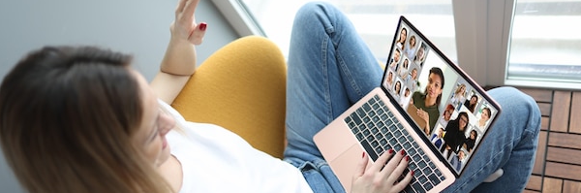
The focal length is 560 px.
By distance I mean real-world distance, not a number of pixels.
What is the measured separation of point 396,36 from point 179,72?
444 millimetres

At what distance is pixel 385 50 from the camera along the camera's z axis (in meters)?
1.74

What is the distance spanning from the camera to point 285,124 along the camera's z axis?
1230 mm

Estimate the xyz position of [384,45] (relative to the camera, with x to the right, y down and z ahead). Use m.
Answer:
(0.29, -0.16, 1.72)

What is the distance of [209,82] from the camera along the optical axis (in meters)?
1.19

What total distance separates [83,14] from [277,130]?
0.50 metres

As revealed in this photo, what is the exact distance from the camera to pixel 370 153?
41.6 inches

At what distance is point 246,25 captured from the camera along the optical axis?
1713mm

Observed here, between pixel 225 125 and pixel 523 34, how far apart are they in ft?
2.83

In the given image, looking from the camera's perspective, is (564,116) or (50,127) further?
(564,116)

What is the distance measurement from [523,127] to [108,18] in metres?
0.92

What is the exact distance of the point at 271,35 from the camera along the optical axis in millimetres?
1836

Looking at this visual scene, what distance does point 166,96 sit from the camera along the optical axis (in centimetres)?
113

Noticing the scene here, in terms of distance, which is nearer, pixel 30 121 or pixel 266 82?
pixel 30 121

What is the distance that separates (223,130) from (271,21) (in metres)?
0.80

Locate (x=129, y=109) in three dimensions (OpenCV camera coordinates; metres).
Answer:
(-0.20, 0.02, 0.70)

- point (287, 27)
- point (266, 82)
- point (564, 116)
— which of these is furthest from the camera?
point (287, 27)

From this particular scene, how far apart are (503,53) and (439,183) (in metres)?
0.65

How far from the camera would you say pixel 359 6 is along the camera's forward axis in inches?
64.8

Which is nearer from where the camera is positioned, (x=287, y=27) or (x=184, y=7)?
(x=184, y=7)

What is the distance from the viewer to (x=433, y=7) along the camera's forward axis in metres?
1.52

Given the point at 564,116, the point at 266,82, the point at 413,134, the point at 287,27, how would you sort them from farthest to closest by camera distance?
the point at 287,27 → the point at 564,116 → the point at 266,82 → the point at 413,134

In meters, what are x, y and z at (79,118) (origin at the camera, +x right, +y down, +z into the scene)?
(-0.25, 0.03, 0.66)
